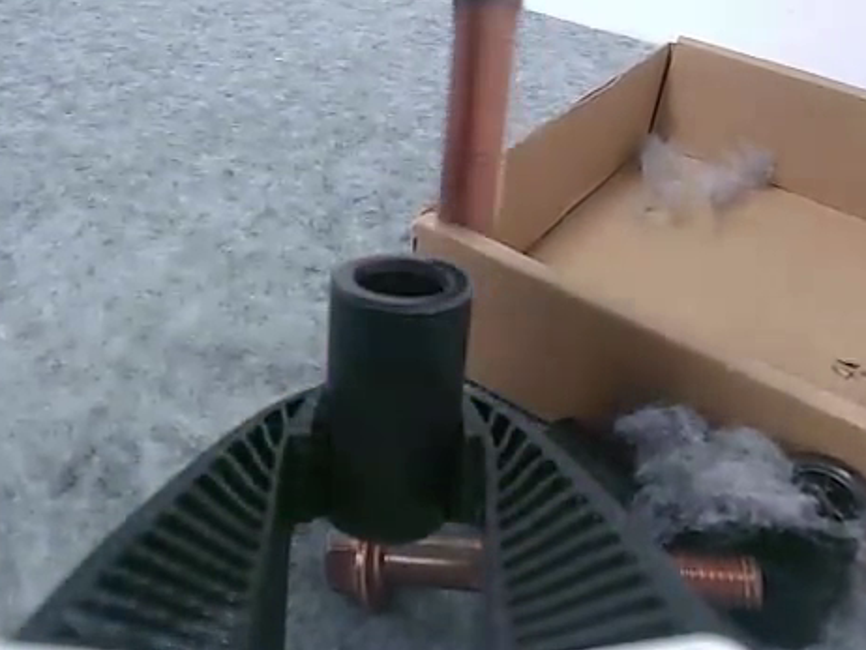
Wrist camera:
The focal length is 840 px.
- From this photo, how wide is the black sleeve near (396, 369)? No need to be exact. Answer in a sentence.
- For the black sleeve near (396, 369), the width is 2cm.
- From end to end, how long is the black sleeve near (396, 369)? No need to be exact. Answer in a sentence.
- The estimate for the length of the black sleeve near (396, 369) is 4cm.
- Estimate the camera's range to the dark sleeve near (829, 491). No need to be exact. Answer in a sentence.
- From the lens, the dark sleeve near (829, 491) is about 15cm away.
